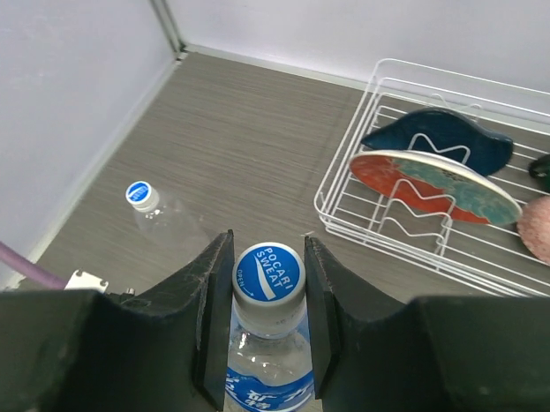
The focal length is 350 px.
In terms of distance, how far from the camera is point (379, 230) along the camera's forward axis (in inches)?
21.29

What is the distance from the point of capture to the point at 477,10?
1.669 ft

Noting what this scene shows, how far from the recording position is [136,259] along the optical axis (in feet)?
1.920

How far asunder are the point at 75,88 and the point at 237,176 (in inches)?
13.79

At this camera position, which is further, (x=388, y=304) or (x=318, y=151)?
(x=318, y=151)

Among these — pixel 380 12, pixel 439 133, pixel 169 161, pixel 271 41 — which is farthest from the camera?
pixel 271 41

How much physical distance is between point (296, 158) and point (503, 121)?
1.238 ft

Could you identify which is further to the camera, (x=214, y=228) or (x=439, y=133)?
(x=214, y=228)

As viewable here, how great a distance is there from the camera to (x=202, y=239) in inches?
21.44

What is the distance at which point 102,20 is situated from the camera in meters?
0.653

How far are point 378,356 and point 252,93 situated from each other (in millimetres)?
718

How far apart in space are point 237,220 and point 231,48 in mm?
435

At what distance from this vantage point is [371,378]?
5.7 cm

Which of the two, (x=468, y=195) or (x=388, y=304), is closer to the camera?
(x=388, y=304)

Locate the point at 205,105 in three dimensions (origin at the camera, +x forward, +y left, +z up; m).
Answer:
(0.721, 0.146, 0.210)

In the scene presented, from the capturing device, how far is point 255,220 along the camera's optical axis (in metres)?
0.589

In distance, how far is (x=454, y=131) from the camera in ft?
1.573

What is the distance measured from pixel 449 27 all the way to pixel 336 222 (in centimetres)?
36.2

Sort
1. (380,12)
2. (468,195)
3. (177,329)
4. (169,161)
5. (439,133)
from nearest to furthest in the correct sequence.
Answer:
1. (177,329)
2. (468,195)
3. (439,133)
4. (380,12)
5. (169,161)

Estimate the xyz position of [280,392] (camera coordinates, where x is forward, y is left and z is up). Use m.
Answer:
(0.165, -0.003, -0.089)

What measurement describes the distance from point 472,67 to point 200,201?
0.527 m

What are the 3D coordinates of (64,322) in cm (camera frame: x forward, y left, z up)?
(3.5, 2.2, -1.2)

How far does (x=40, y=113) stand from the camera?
1.977ft
